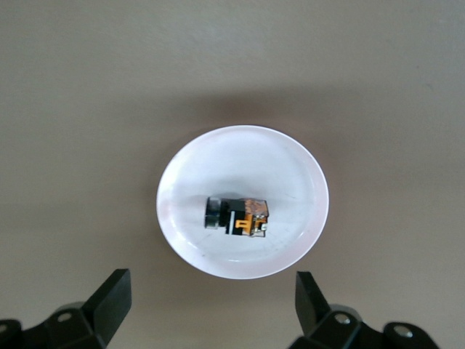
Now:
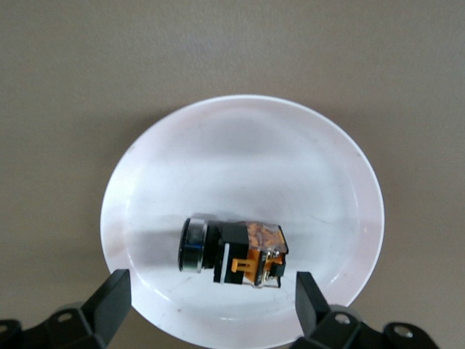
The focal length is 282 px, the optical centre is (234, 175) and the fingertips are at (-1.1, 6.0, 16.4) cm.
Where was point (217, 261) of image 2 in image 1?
[227, 221]
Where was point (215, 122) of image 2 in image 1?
[225, 138]
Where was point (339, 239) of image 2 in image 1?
[304, 209]
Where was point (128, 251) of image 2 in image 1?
[172, 218]
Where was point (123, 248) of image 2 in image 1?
[169, 216]
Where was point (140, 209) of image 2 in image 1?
[179, 191]
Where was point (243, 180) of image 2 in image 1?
[242, 173]
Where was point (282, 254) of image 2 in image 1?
[265, 217]
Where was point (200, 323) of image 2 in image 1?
[217, 263]
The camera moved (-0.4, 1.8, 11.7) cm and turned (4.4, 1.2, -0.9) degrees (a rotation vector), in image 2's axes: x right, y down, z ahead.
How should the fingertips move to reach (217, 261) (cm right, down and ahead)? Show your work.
In image 1: (227, 221)
Lens distortion: small
With the camera's turn undone = (227, 221) rotated by (-4.4, -1.2, 0.9) degrees = (220, 243)
Disparity in y = 243 − 261 = -18 px
Pixels from centre = 243 − 175 = 68 px
Depth = (focal length × move down − pixels from centre × move ahead) / disparity = (282 × 1.8 − 68 × 11.7) / (-18) = (507.6 − 795.6) / (-18) = -288 / (-18) = 16.0 cm
Right of the camera = (x − centre x) × depth / focal length = (217 − 234) × 16.0 / 282 = -1.0 cm
Down from the camera = (y − centre y) × depth / focal length = (261 − 175) × 16.0 / 282 = 4.9 cm
From the fingertips = (right, down, depth) − fingertips = (-1.0, 4.9, 16.0) − (-1.1, 6.0, 16.4) = (0.1, -1.1, -0.4) cm
Between the fingers? maybe
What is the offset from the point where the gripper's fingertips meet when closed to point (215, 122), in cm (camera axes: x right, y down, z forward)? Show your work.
In image 1: (225, 138)
Lens distortion: small
With the camera's turn undone = (225, 138) rotated by (-4.4, -1.2, 0.9) degrees = (220, 160)
Disparity in y = 160 − 122 = 38 px
Pixels from centre = 160 − 175 = -15 px
Depth = (focal length × move down − pixels from centre × move ahead) / disparity = (282 × 1.8 − (-15) × 11.7) / 38 = (507.6 − (-175.5)) / 38 = 683.1 / 38 = 18.0 cm
Right of the camera = (x − centre x) × depth / focal length = (215 − 234) × 18.0 / 282 = -1.2 cm
Down from the camera = (y − centre y) × depth / focal length = (122 − 175) × 18.0 / 282 = -3.4 cm
From the fingertips = (right, down, depth) − fingertips = (-1.2, -3.4, 18.0) − (-1.1, 6.0, 16.4) = (-0.1, -9.4, 1.6) cm
Between the fingers? no
